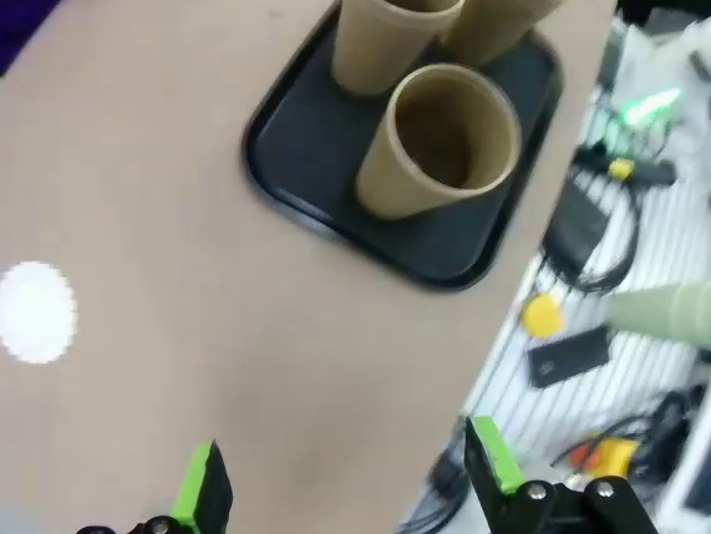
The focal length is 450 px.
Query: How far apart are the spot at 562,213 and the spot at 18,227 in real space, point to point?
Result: 26.7 inches
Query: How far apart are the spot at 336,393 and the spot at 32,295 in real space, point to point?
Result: 11.9 inches
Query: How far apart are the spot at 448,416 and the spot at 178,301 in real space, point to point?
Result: 10.9 inches
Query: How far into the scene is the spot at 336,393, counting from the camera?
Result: 15.8 inches
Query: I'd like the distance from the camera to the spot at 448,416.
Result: 16.6 inches
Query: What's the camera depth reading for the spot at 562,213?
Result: 24.0 inches
